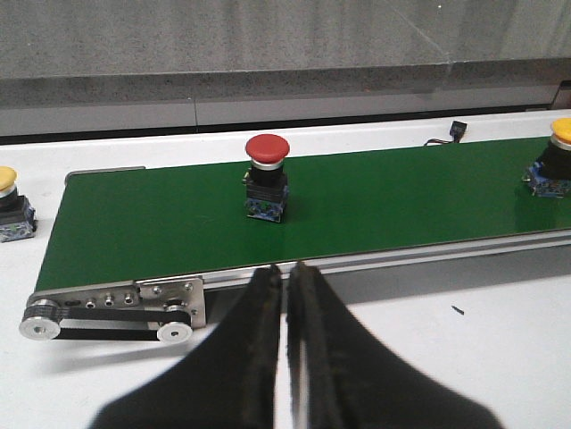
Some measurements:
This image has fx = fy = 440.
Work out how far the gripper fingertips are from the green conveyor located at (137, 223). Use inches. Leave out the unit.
12.5

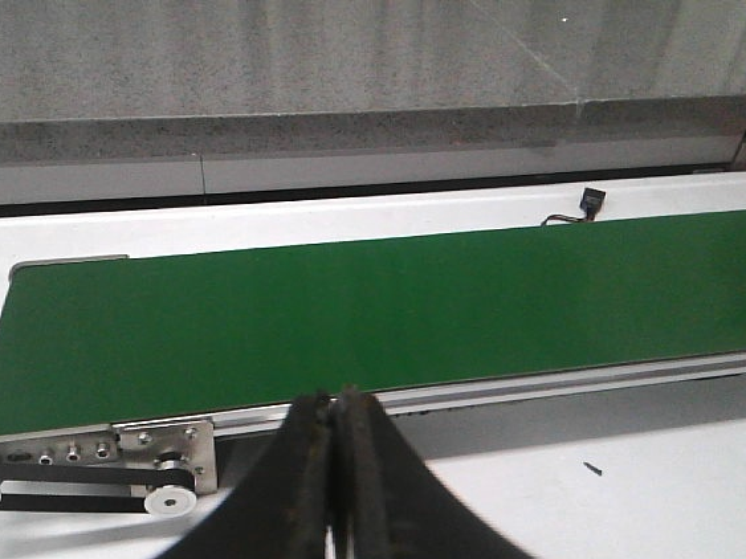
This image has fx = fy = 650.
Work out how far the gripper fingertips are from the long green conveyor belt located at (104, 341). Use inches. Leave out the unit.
12.6

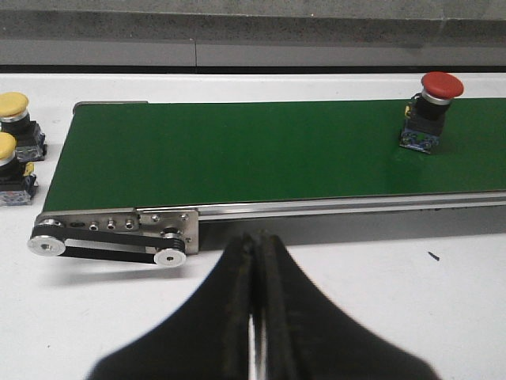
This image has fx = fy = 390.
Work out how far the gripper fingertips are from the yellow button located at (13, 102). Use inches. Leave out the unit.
16.0

